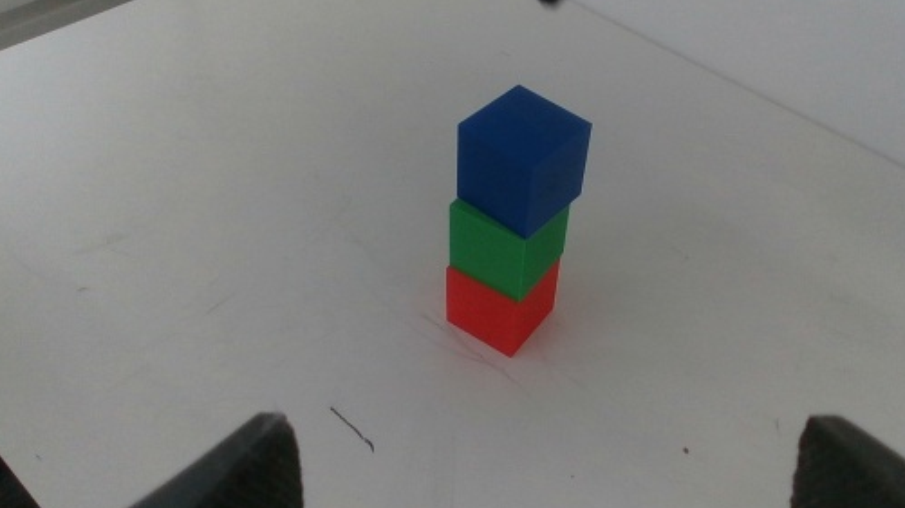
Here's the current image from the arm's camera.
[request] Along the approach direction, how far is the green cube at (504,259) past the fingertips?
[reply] 0.324 metres
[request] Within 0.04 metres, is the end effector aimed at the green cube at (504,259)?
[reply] No
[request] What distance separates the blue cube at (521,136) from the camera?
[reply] 0.416 metres
